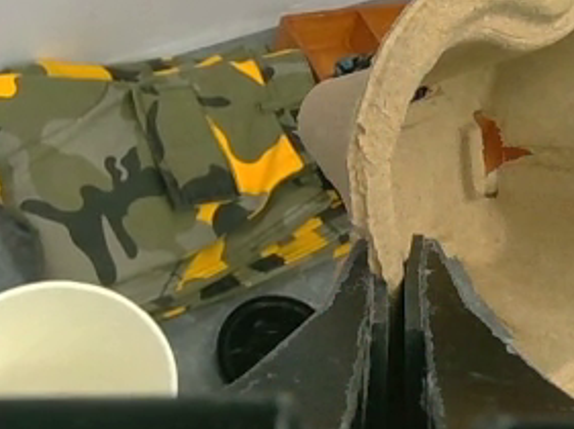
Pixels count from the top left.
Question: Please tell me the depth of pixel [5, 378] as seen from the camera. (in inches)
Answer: 12.4 in

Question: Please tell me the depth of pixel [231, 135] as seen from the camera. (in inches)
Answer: 27.9 in

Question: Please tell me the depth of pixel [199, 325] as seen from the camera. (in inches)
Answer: 25.2 in

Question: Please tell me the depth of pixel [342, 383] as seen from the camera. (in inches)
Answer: 3.3 in

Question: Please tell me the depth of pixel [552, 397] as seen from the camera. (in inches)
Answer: 3.1 in

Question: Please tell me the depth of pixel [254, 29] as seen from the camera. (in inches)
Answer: 34.1 in

